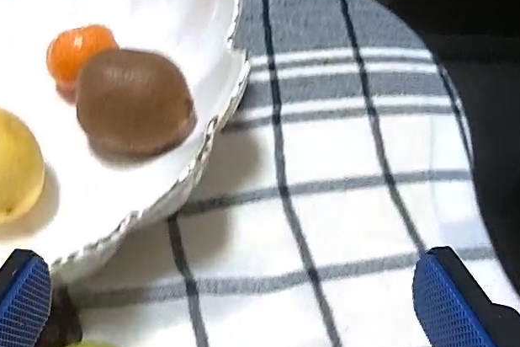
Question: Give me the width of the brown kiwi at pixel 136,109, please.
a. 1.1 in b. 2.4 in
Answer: b

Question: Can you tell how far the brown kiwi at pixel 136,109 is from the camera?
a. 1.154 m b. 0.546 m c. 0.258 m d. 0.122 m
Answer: c

